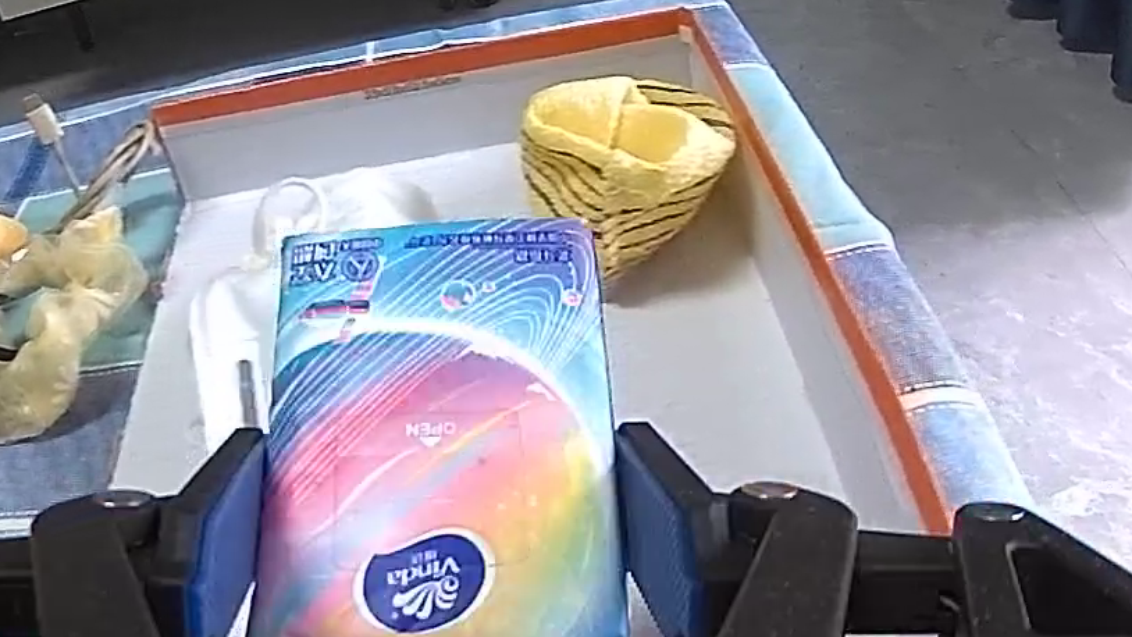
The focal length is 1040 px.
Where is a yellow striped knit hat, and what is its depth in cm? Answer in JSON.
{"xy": [625, 160], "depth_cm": 28.6}
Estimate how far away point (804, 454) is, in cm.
25.1
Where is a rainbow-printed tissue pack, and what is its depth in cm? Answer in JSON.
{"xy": [444, 438], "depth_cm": 12.2}
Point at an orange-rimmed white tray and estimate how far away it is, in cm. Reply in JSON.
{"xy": [833, 285], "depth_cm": 24.8}
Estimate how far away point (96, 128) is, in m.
0.492
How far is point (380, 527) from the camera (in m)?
0.116
